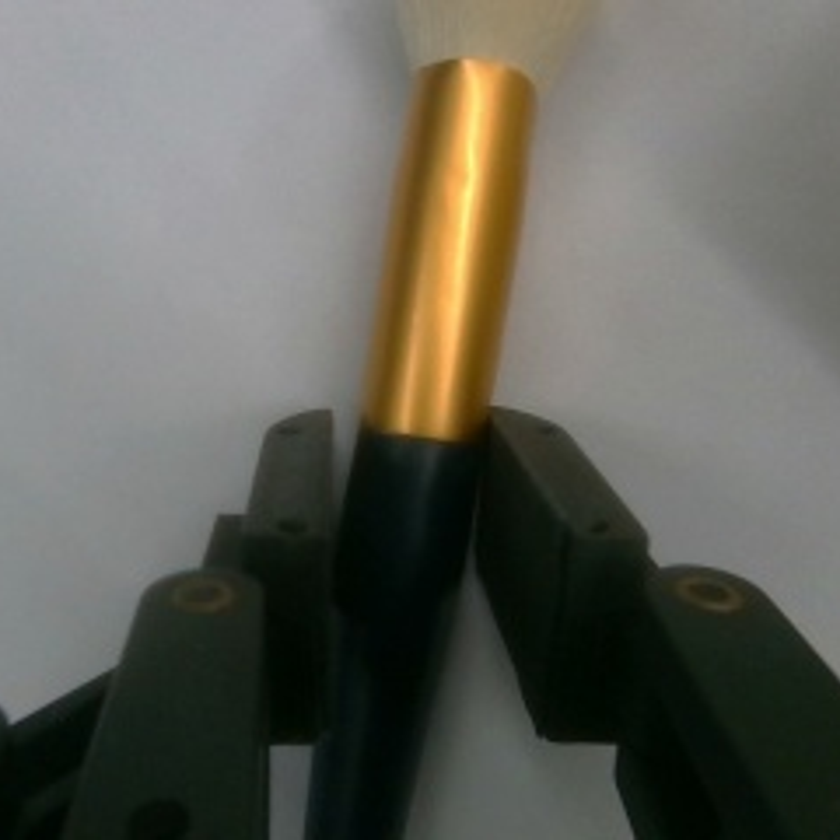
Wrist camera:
[request] Can you estimate how wide the gold ferrule actually is? Give it in cm.
[reply] 1.3 centimetres
[request] Distance of the makeup brush located at (484, 43) relative to the gold ferrule located at (467, 152)? Give it in cm.
[reply] 1.2 centimetres
[request] What is the longest measurement of the gold ferrule? Give it in cm.
[reply] 3.9 centimetres
